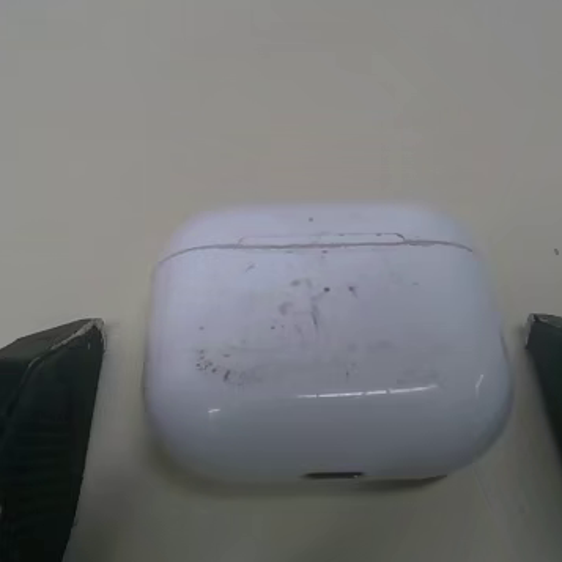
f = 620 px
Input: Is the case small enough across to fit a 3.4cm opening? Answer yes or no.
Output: no
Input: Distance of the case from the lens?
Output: 8.2cm
